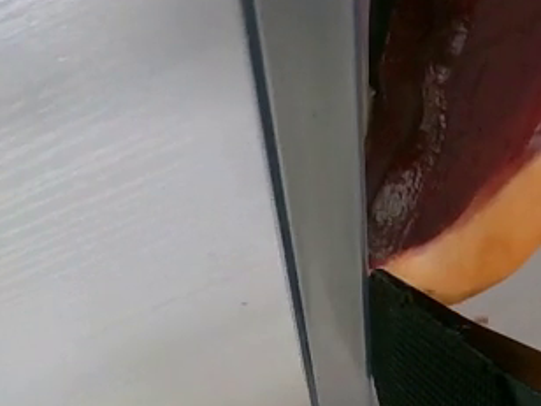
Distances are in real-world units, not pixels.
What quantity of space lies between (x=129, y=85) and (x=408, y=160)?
0.244 feet

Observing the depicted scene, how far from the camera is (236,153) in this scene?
0.678ft

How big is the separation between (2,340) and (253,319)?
3.86 inches

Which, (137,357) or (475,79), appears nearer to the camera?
(475,79)

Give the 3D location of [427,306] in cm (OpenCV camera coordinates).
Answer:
(2.7, 1.8, 12.5)

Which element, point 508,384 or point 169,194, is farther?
point 169,194

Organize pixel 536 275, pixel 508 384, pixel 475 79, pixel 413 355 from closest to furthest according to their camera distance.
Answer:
1. pixel 508 384
2. pixel 413 355
3. pixel 475 79
4. pixel 536 275

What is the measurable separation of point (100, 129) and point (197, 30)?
39 mm

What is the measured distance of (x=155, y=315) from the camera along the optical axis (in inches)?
10.05

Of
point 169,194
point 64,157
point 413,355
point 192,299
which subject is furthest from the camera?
point 192,299

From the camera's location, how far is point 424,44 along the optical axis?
16.4cm

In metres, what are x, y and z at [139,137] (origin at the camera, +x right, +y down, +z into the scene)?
(-0.038, -0.019, 0.191)

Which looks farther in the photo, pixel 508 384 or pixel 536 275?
pixel 536 275

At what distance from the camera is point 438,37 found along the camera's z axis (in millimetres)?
162

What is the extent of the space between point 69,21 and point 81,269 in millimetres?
94

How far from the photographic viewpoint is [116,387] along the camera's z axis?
0.930ft

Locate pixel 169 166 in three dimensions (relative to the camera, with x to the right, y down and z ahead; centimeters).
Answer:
(-3.1, -1.2, 20.2)

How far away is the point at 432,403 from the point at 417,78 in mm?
83

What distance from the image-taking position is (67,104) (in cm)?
17.5

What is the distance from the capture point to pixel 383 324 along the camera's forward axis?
138 mm

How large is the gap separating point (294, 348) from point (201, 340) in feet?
0.15

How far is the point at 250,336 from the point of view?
286 mm

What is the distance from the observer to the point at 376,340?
0.14 meters
